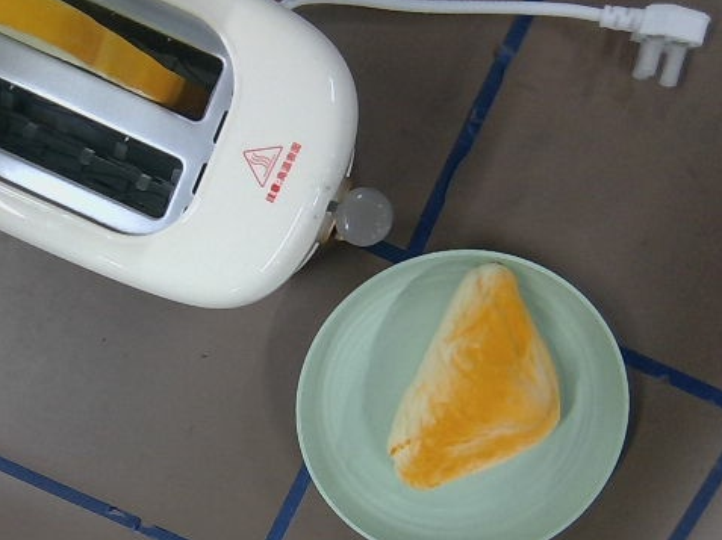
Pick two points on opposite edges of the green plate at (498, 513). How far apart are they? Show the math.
True size ≈ 19.8 cm
Edges: (297, 407), (627, 407)
Size in the image = 627 - 297 = 330 px
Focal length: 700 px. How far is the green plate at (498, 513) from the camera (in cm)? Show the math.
Depth = focal length · true size / size in the image = 700 · 19.8 / 330 = 42.0 cm
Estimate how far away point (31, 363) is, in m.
0.466
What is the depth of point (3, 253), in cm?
45.4
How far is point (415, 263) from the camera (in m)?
0.413
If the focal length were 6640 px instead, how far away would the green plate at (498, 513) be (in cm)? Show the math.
Depth = focal length · true size / size in the image = 6640 · 19.8 / 330 = 398.4 cm
